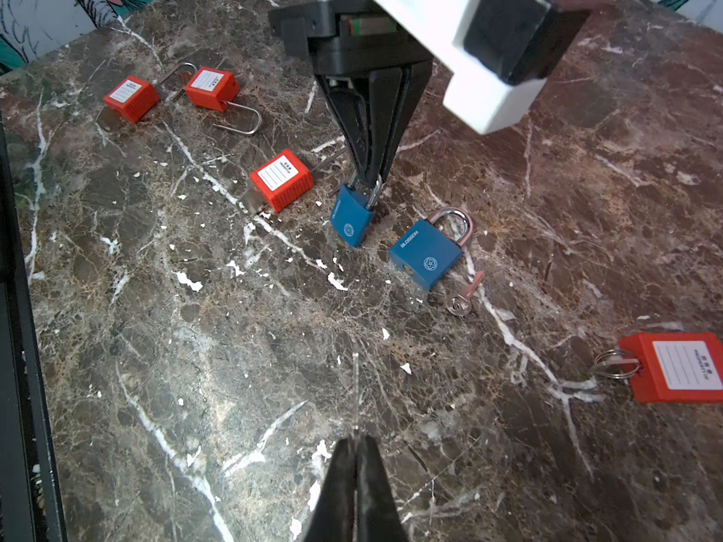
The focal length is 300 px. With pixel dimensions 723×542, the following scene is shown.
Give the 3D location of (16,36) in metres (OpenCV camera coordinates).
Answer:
(-0.529, -0.337, 0.462)

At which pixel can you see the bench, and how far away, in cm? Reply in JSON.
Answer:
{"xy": [251, 375], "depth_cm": 23.2}

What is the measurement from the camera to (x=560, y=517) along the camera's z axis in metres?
0.182

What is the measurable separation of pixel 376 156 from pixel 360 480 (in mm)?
186

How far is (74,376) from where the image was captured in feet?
0.803

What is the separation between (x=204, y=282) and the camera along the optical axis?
269 millimetres

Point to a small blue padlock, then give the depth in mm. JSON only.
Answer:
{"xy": [352, 220], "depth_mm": 254}

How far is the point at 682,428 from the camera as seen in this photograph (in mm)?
196

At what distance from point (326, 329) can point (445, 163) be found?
0.184m

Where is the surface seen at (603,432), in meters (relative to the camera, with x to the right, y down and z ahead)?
(0.155, 0.097, 0.198)

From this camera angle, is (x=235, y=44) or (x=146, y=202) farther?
(x=235, y=44)

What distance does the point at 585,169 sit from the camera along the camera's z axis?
0.914 ft

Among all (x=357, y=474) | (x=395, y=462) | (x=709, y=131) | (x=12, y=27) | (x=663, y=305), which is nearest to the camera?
(x=357, y=474)

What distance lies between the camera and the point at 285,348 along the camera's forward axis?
0.238 meters

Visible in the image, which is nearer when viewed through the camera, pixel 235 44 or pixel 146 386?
pixel 146 386

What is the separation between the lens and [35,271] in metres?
0.291

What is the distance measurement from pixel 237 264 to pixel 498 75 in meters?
0.232

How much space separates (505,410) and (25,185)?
20.92 inches

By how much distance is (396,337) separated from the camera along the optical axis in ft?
0.768

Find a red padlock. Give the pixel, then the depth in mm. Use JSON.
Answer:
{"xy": [282, 181], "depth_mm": 279}
